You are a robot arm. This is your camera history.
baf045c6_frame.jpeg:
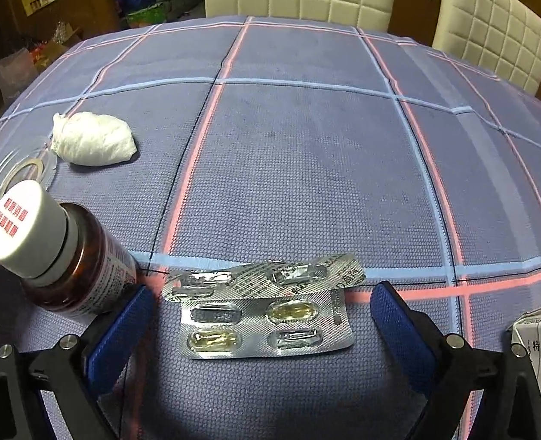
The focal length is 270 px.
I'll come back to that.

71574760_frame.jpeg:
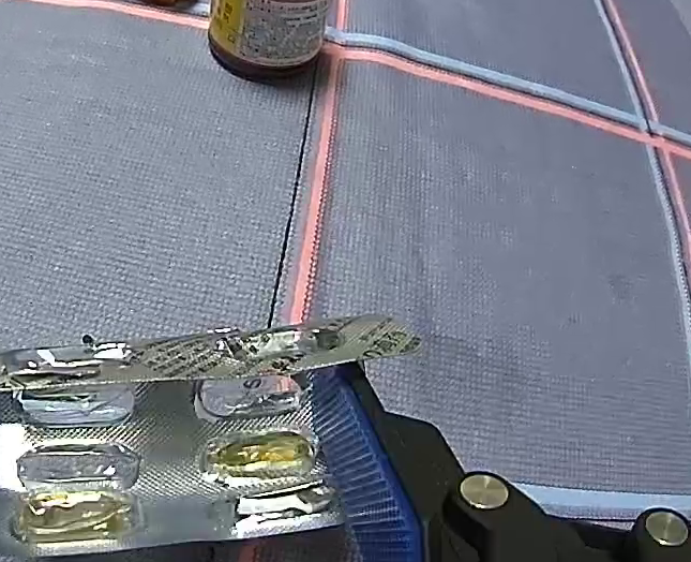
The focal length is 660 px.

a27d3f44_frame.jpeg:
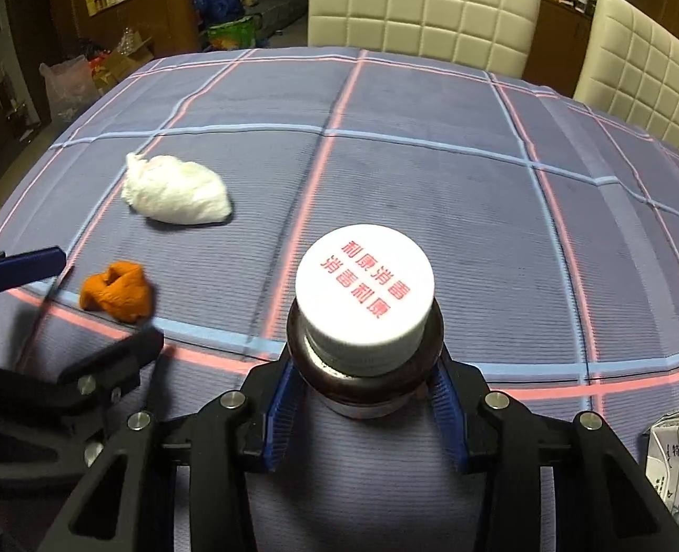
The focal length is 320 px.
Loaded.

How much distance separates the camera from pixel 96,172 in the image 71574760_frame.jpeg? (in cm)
19.6
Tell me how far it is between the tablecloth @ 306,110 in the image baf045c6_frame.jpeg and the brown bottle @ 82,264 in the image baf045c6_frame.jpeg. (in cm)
17.1
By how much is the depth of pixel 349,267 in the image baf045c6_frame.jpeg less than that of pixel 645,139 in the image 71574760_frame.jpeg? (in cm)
17.7
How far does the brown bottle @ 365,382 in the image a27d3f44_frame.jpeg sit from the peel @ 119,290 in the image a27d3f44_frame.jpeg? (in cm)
12.2
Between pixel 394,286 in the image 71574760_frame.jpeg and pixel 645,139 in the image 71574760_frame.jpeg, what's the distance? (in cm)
16.1
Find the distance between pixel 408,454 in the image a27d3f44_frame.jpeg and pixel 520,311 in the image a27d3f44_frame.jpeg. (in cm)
8.7
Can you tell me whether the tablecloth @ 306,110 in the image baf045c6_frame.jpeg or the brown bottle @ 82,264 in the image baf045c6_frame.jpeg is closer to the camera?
brown bottle
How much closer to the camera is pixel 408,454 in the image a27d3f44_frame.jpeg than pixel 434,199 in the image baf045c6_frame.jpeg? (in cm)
3.6
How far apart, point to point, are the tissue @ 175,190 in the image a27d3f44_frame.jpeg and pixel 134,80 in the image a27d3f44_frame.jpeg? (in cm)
34.3
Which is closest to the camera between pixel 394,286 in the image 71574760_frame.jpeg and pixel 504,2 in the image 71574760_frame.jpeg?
pixel 394,286 in the image 71574760_frame.jpeg
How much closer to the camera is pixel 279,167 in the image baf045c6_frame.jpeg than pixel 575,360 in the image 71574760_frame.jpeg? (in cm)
5.5
